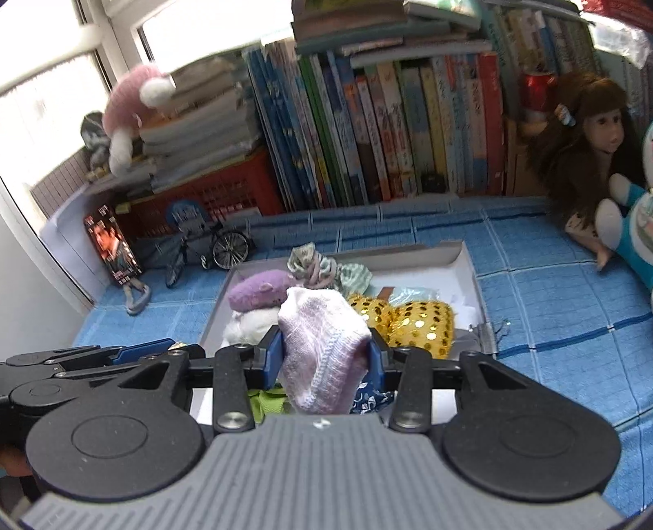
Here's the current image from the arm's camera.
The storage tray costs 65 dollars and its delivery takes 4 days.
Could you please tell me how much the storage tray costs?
65 dollars
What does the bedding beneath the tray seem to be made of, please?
woven fabric
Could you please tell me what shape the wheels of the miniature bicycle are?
round
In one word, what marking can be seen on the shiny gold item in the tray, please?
dots
does the purple plush near 257,292 sit closer to the lens than the spot at 366,181 does
Yes
